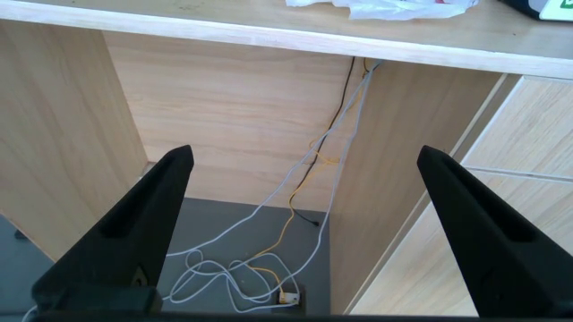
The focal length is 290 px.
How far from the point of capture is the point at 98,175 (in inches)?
34.80

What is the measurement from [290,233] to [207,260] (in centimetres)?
33.6

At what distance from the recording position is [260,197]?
125.3 centimetres

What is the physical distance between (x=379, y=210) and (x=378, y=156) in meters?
0.125

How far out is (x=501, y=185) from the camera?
14.98 inches

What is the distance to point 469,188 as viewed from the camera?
104 mm

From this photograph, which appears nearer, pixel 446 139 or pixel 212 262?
pixel 446 139

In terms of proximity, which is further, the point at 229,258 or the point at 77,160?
the point at 229,258

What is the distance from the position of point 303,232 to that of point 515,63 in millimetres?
1036

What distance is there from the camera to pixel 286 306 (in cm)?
103.4

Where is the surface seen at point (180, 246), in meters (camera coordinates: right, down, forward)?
(-0.414, 0.313, 1.170)

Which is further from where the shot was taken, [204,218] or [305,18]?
[204,218]

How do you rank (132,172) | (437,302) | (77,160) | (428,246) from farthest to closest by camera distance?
(132,172) > (77,160) > (437,302) > (428,246)

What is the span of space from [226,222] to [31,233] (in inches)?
25.18

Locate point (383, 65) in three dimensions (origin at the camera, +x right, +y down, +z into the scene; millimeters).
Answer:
(235, -243, 709)

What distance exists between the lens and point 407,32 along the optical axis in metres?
0.255

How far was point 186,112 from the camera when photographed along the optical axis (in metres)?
0.983

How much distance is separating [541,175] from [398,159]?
0.723 feet

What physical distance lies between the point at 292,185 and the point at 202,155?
362 millimetres

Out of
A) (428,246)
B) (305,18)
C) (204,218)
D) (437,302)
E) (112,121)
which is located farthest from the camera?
(204,218)

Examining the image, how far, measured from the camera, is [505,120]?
31.0cm

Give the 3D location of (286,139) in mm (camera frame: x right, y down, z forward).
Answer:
(4, -95, 1017)

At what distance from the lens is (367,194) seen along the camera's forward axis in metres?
0.733
